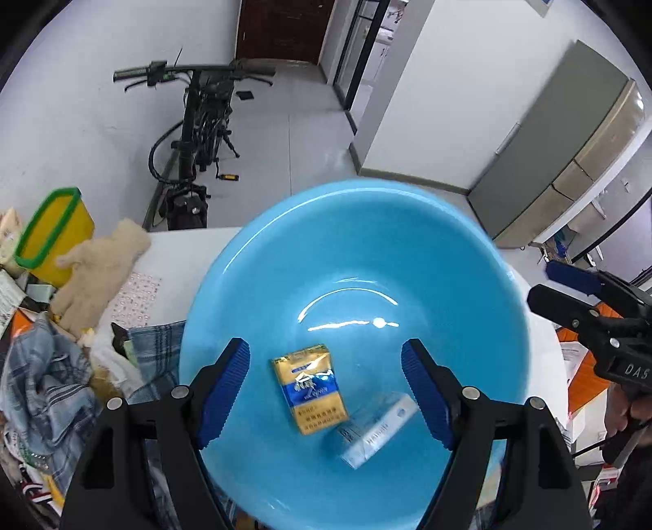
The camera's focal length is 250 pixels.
From the viewpoint of this photo, the point at (216, 443) is 12.3 cm away.
Along the camera's viewing axis, the point at (341, 392) is 25.0 cm out.
From the look of it, the point at (166, 325) is 17.3 cm from the camera.
The depth at the point at (213, 407) is 7.2 cm.
The picture puts the point at (353, 217) at a depth of 20.1 cm.
Seen from the camera, the point at (144, 338) lies at a depth of 15.5 cm.
Along the camera's viewing axis, the point at (413, 233) is 22.6 cm out.
The distance of the point at (413, 233) from the point at (216, 443) is about 23.6 cm.
